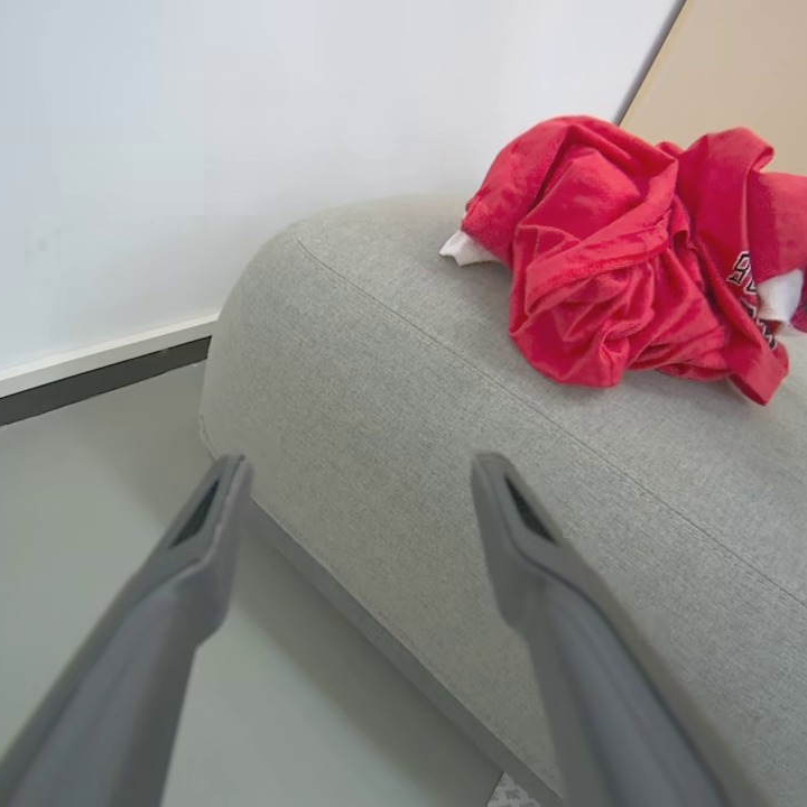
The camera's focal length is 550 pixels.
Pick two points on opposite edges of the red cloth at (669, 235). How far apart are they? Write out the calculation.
Actual span ≈ 13.3 cm
Endpoints: (656, 368), (679, 148)
Apparent span = √((679 − 656)² + (368 − 148)²) = 221 px
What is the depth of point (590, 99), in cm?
121.7
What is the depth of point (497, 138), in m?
1.003
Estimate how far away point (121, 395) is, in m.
0.677
